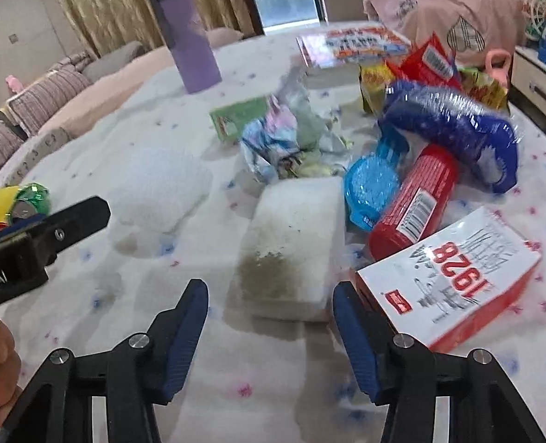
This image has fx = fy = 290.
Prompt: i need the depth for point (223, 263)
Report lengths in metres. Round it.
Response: ~0.18 metres

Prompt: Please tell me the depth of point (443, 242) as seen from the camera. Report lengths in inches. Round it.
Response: ~5 inches

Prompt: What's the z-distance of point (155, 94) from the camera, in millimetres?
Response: ~472 millimetres

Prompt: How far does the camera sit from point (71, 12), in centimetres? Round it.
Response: ~155 centimetres

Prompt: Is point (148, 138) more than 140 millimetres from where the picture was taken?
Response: yes

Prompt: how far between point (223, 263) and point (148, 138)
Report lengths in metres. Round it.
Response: ~0.25 metres

